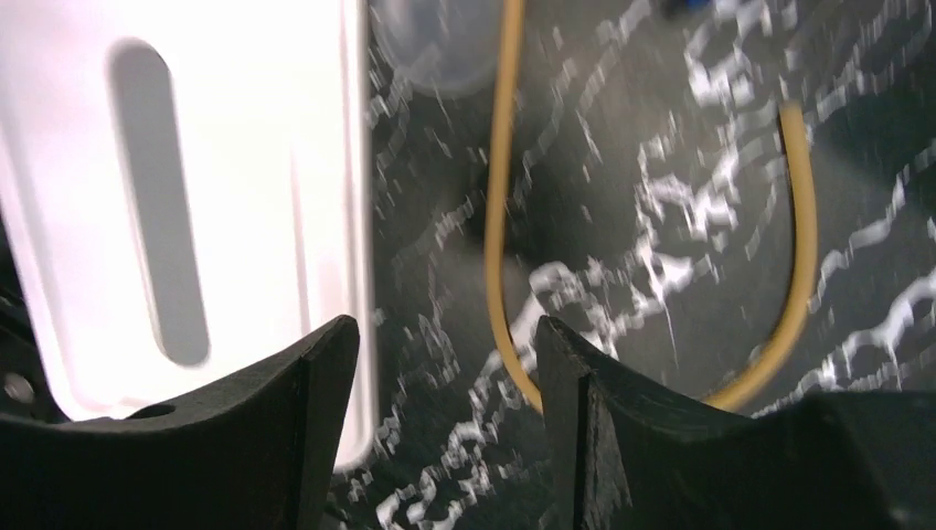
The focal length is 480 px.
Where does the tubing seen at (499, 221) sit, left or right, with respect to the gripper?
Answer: right
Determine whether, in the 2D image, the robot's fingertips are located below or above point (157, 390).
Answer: above
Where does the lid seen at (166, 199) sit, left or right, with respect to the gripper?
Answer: left
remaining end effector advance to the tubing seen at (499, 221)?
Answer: ~8.2 centimetres
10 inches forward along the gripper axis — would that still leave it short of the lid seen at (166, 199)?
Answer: no
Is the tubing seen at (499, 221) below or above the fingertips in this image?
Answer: above
